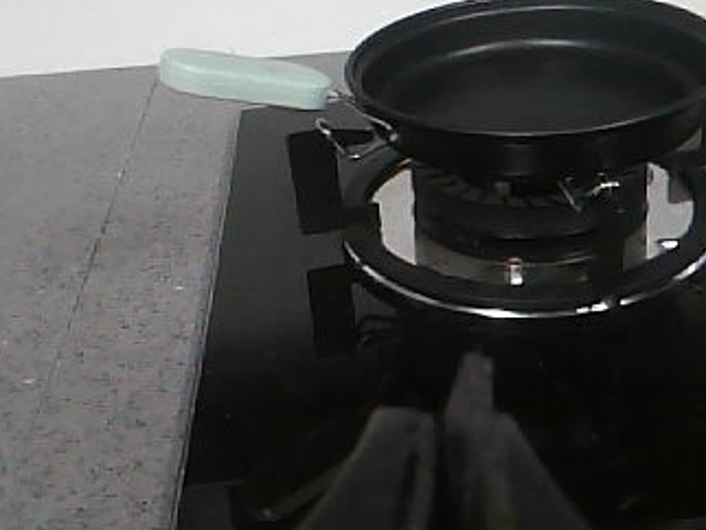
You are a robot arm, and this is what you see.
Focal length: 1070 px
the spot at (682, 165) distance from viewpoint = 52.1cm
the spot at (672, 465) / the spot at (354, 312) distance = 15.6cm
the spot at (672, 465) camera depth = 35.7cm
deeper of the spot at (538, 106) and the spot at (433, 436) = the spot at (538, 106)
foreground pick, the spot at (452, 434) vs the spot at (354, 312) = the spot at (452, 434)
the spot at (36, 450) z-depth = 40.8cm
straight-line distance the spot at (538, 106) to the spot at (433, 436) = 39.3cm
